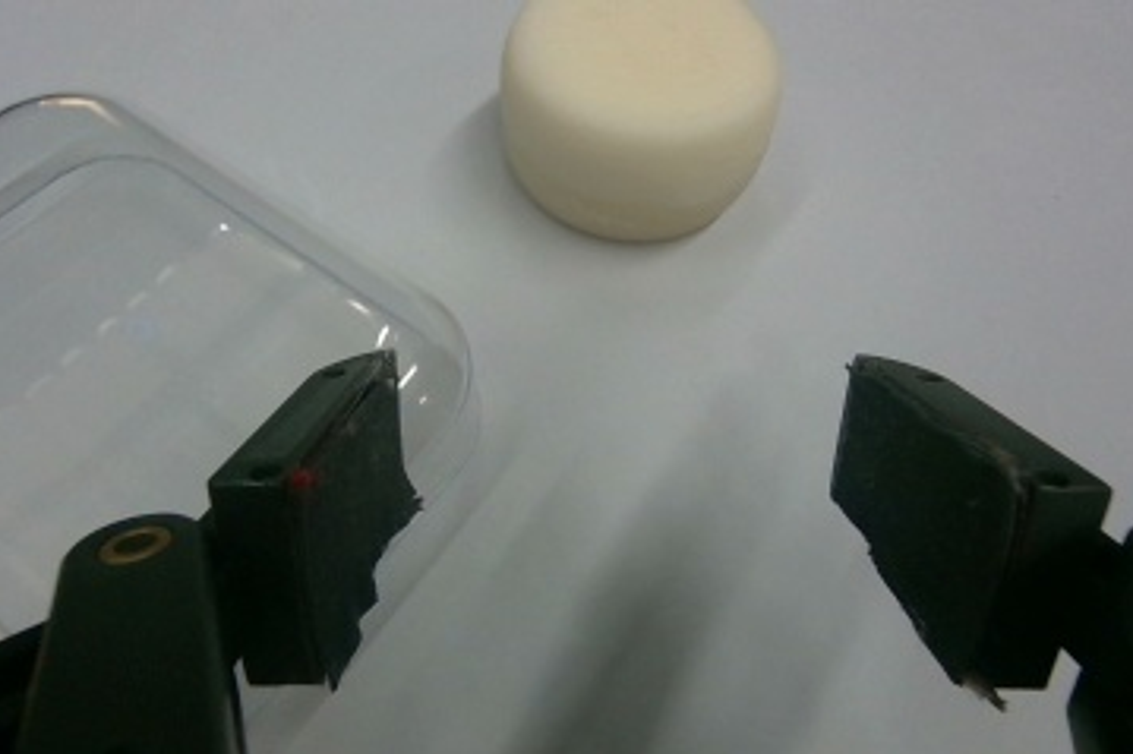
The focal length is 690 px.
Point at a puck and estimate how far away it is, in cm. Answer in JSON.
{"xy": [642, 108], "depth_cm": 14.2}
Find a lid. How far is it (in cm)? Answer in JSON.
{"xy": [93, 317], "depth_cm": 15.7}
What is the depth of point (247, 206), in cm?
17.3
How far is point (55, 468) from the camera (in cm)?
14.0
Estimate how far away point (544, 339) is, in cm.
15.8
